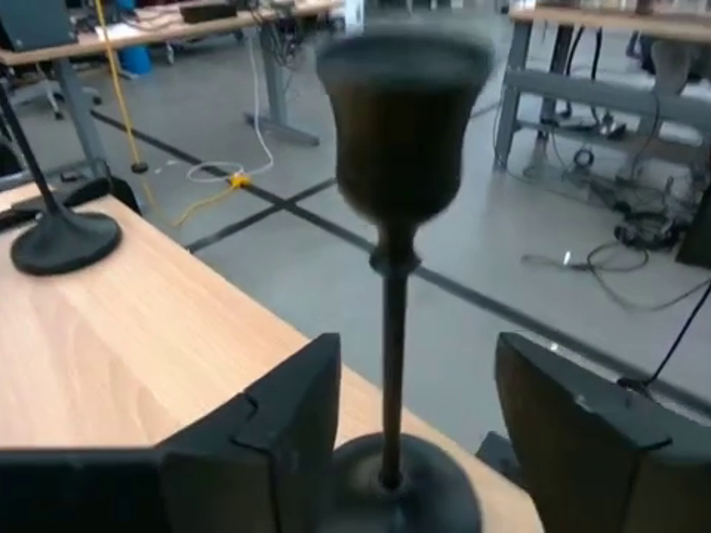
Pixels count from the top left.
Operator: Give the depth of the spot at pixel (680, 267) relative to the camera. Use a full sentence.
Robot: The depth of the spot at pixel (680, 267) is 1.92 m.
Operator: Camera distance of the spot at pixel (162, 39)? Use a full sentence.
Robot: The spot at pixel (162, 39) lies at roughly 2.15 m from the camera.
Operator: Between the spot at pixel (163, 168) and the spot at pixel (5, 65), which is nearer the lens? Use a full sentence.
Robot: Depth-wise, of the spot at pixel (5, 65) and the spot at pixel (163, 168), the nearer is the spot at pixel (5, 65).
